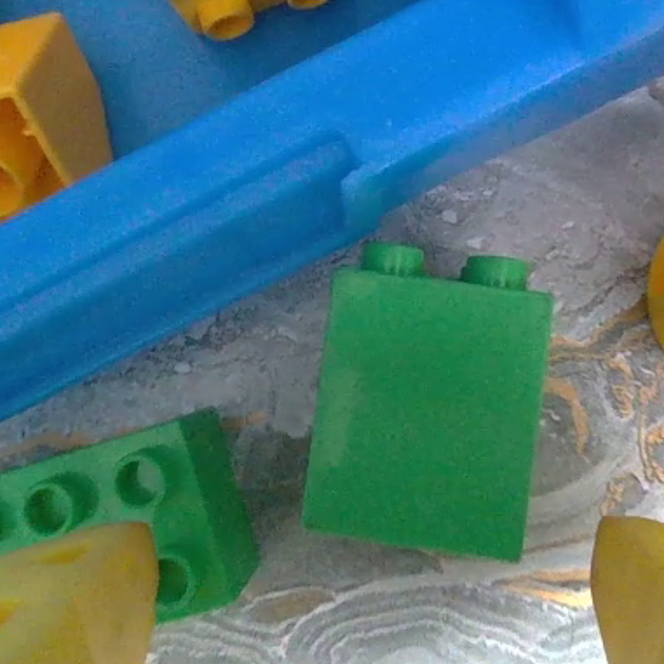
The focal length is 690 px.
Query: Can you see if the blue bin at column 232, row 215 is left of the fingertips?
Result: yep
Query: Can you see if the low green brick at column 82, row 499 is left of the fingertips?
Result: yep
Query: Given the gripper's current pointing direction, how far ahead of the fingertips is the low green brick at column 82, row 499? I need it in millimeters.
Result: about 19 millimeters
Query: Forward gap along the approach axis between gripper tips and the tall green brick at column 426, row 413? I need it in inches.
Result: about 0.5 inches
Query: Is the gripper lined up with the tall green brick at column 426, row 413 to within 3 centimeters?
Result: yep
